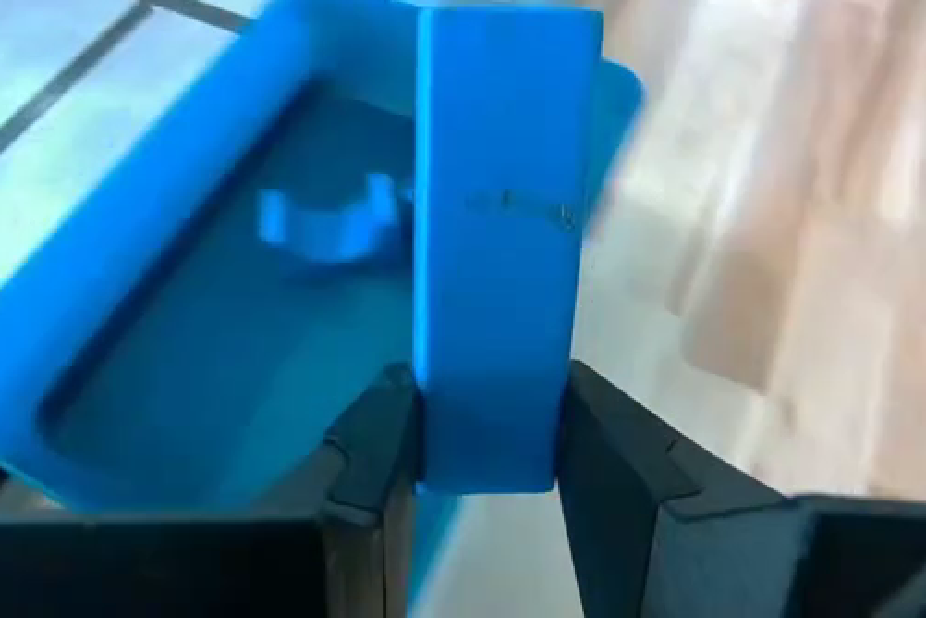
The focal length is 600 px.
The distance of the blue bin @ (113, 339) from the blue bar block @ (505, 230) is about 24 cm.
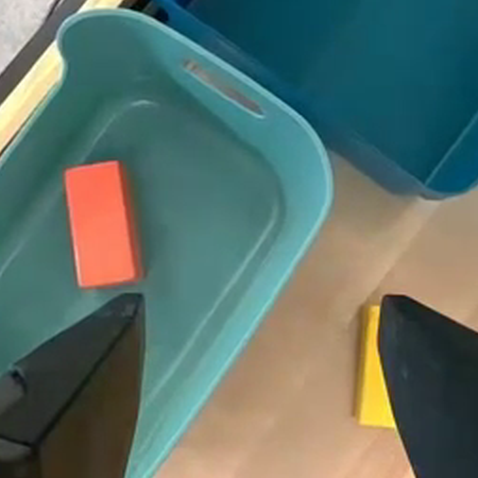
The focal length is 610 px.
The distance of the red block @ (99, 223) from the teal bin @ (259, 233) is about 8 cm.
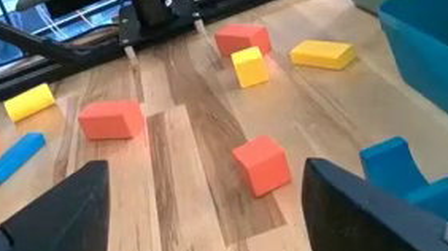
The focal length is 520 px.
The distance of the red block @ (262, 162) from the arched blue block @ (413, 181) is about 10 cm.
